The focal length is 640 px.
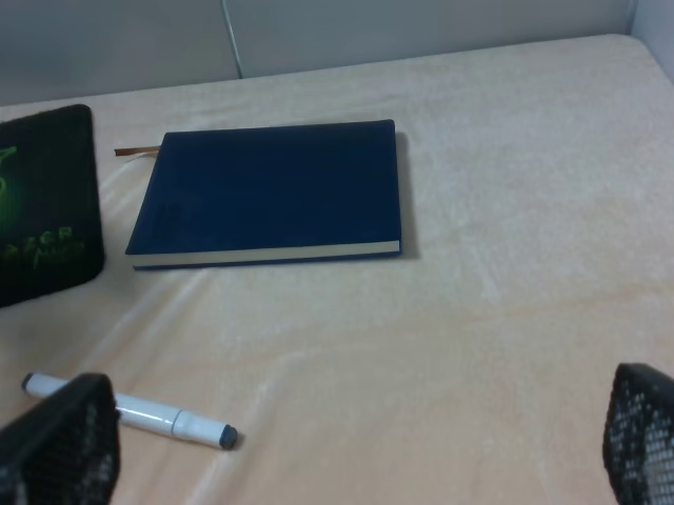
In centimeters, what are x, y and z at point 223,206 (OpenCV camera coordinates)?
(-9.3, -3.8, 51.8)

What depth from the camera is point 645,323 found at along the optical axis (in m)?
0.42

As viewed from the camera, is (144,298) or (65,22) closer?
(144,298)

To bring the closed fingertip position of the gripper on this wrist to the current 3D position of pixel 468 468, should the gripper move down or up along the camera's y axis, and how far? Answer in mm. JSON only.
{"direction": "down", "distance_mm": 93}

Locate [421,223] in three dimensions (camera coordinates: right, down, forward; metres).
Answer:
(0.065, -0.024, 0.509)

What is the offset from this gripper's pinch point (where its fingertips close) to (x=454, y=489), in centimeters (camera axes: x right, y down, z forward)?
(6.2, 10.2, 24.1)

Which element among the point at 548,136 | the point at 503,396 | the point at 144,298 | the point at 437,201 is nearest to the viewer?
the point at 503,396

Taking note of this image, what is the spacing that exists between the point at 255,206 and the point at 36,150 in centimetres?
25.0

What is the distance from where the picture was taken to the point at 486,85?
632mm

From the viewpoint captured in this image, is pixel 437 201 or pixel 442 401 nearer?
pixel 442 401

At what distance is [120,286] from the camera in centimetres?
49.1

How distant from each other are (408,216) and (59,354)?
277 mm

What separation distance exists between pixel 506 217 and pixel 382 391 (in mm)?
185

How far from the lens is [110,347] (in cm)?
45.1

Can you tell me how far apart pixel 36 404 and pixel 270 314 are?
36.1cm

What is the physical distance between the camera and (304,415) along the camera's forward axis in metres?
0.40

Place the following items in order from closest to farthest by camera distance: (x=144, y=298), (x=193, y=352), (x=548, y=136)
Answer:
(x=193, y=352) < (x=144, y=298) < (x=548, y=136)

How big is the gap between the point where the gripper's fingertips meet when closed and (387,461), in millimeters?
272

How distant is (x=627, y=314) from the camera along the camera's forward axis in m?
0.43

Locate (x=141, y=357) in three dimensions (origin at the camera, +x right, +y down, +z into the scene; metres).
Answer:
(-0.136, 0.071, 0.442)

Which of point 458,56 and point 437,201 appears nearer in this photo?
point 437,201

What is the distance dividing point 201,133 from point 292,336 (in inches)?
9.52

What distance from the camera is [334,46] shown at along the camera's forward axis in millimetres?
670

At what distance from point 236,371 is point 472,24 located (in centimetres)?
44.2

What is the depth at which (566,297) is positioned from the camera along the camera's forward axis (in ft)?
1.47

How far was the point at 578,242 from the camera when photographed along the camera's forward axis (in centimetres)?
48.1

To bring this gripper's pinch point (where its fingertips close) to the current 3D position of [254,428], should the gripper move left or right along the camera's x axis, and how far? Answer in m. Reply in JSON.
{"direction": "left", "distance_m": 0.055}
